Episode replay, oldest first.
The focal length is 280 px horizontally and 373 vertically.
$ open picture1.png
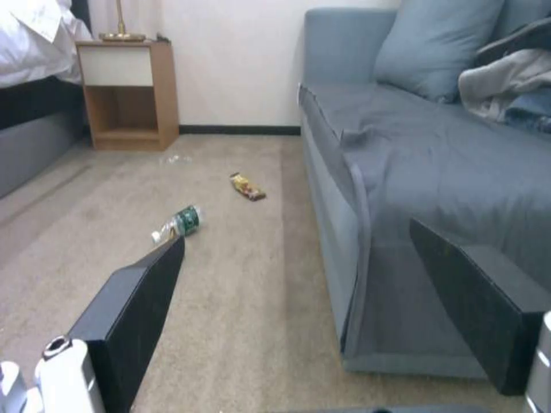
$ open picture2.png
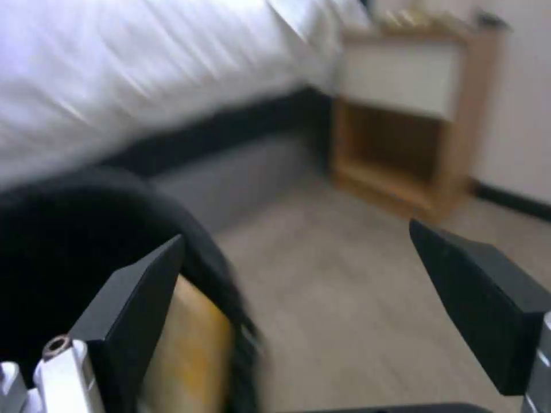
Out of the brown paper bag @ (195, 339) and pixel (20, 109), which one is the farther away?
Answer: Pixel (20, 109)
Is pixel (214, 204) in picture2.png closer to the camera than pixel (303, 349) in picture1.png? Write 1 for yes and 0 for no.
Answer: 0
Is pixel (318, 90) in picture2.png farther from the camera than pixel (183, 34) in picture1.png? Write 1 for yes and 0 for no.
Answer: 0
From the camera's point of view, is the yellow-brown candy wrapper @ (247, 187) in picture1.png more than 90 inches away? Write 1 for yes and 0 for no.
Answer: 0
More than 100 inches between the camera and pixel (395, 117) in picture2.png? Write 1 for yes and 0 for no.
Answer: 0
